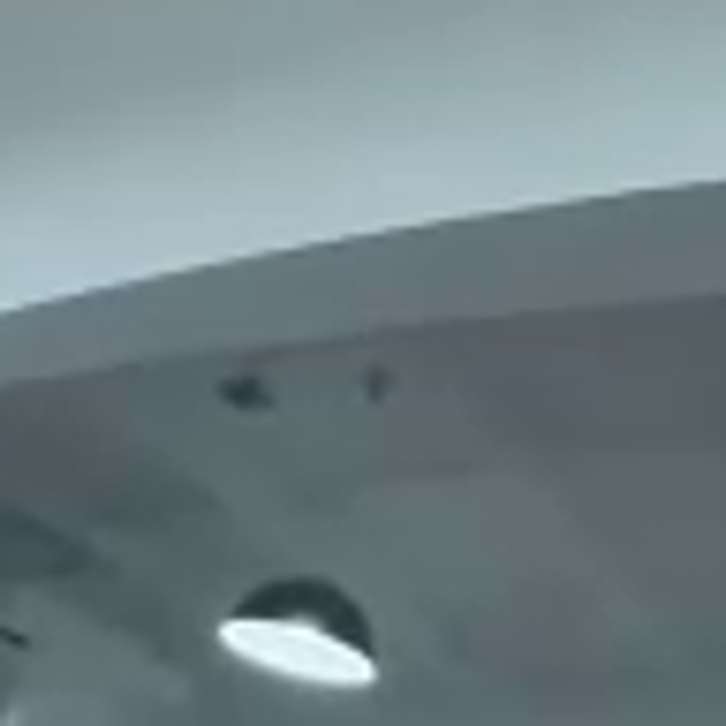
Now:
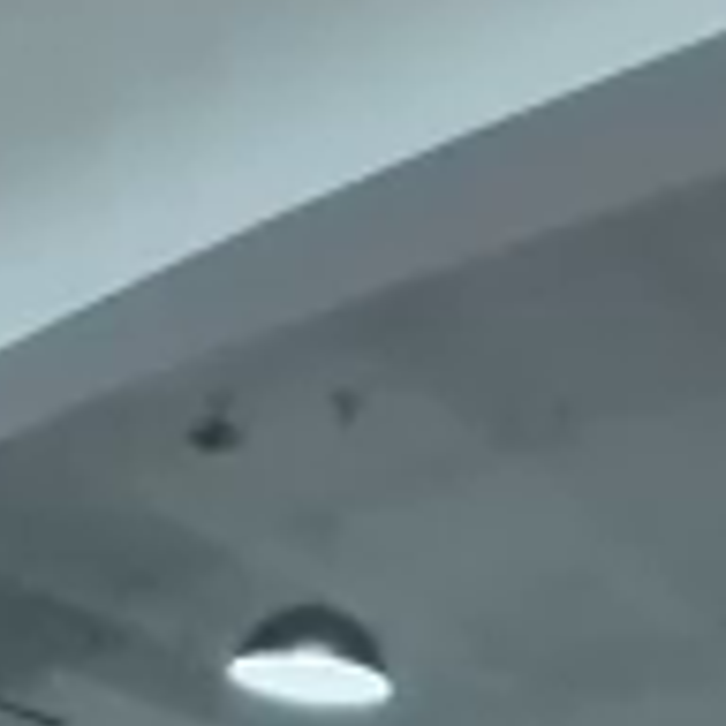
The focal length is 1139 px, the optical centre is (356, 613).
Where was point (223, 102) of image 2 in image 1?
[367, 94]
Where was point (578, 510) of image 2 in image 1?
[577, 529]
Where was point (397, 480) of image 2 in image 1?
[407, 467]
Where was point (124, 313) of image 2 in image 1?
[231, 285]
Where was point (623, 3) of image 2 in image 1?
out of view
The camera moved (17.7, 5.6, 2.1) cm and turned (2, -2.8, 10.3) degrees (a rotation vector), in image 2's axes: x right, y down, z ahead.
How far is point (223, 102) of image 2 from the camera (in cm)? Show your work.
Match in image 1: (367, 94)
Lens distortion: too large to triangulate
Estimated depth ≈ 177.8 cm
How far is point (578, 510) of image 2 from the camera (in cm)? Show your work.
Match in image 1: (577, 529)
Lens distortion: small
Corrected for the turn = (577, 529) rotated by (-2, 2.8, -10.3) degrees = (619, 525)
Disparity in x = 619 - 578 = 41 px
Pixels from centre = 619 - 356 = 263 px
Depth = (focal length × move right - pixels from centre × move ahead) / disparity = (1139 × 17.7 - 263 × 2.1) / 41 = (20160.3 - 552.3) / 41 = 19608 / 41 = 478.2 cm
